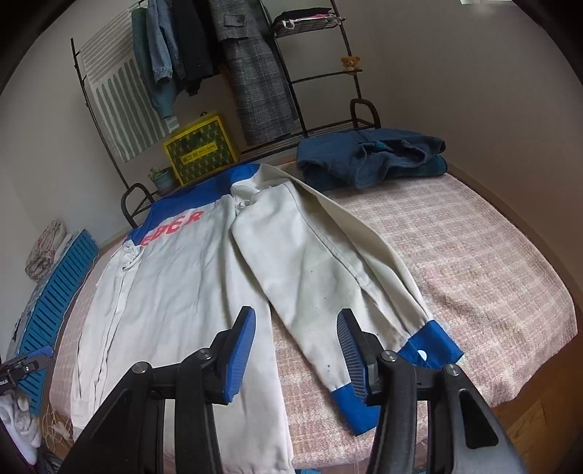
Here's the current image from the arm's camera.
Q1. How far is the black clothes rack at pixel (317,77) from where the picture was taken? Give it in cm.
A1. Somewhere near 87.6 cm.

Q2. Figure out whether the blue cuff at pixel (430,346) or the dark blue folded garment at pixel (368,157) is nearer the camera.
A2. The nearer one is the blue cuff.

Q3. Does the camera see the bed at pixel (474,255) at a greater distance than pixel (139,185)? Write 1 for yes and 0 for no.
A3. 0

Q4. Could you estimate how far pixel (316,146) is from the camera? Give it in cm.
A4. 45.6 cm, roughly.

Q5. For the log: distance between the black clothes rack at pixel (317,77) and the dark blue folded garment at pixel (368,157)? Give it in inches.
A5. roughly 33.8 in

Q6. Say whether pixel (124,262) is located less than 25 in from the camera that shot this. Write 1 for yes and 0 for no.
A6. 1

